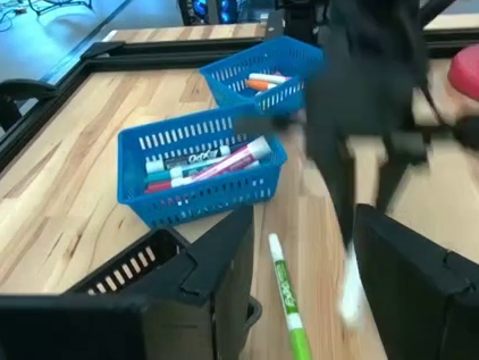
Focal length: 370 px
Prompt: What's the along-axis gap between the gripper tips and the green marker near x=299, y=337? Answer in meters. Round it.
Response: 0.10m

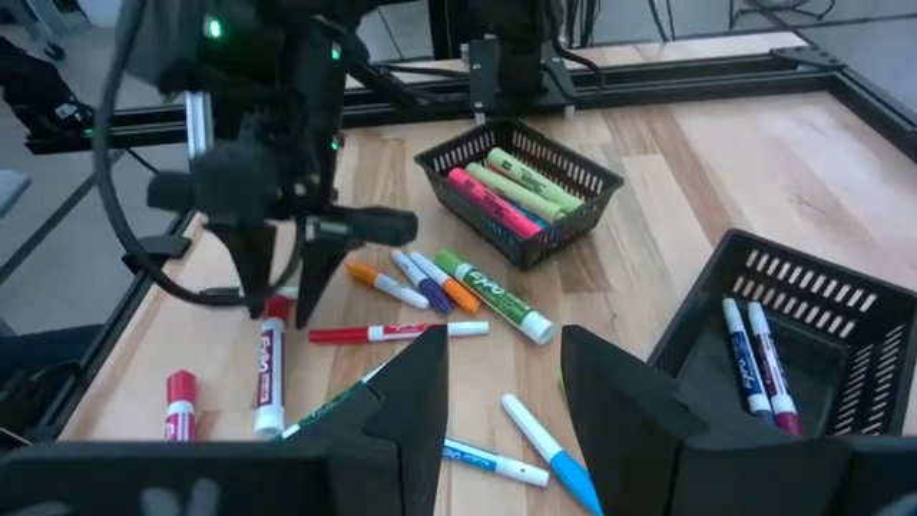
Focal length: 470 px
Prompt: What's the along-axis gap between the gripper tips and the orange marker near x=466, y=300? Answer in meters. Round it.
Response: 0.23m

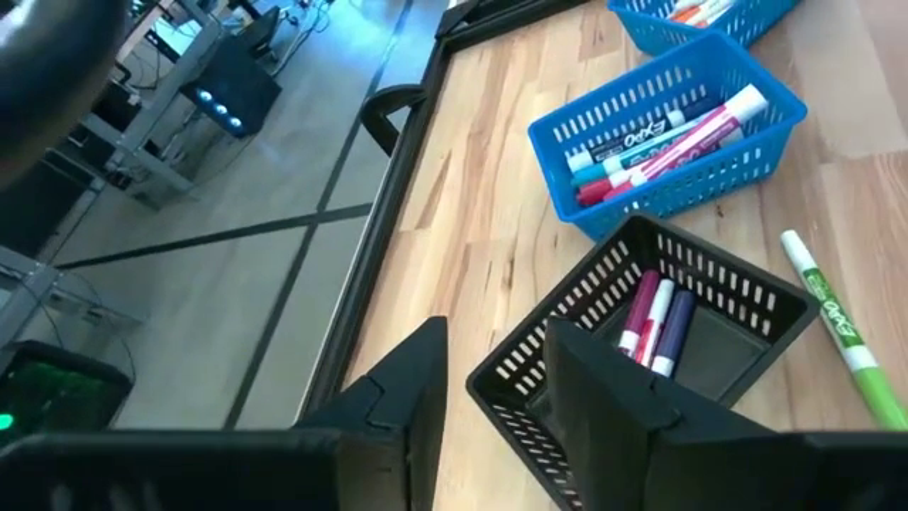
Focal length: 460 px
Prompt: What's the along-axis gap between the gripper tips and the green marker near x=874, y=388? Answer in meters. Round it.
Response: 0.09m

